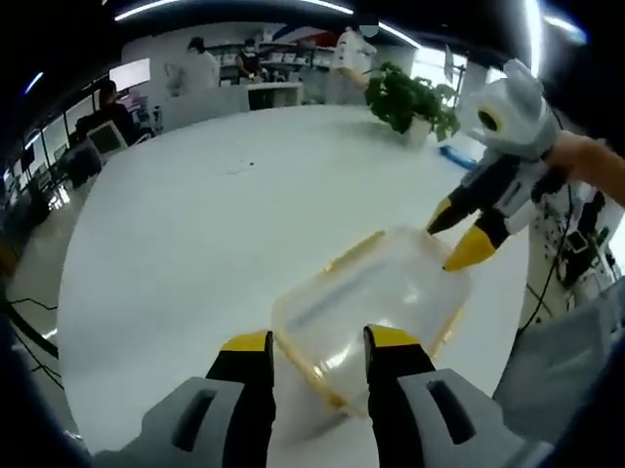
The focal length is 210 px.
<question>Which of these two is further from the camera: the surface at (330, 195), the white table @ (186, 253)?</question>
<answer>I'd go with the surface at (330, 195).</answer>
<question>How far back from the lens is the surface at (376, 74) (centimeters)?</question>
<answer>Approximately 56.8 cm.</answer>
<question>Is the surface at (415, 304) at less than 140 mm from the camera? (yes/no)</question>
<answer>no</answer>
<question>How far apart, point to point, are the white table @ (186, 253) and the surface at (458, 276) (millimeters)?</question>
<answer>Somewhere around 390 mm.</answer>
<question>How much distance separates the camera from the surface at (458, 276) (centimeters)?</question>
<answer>It's 25.3 cm away.</answer>
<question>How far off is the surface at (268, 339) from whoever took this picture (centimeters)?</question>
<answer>Somewhere near 9.5 cm.</answer>
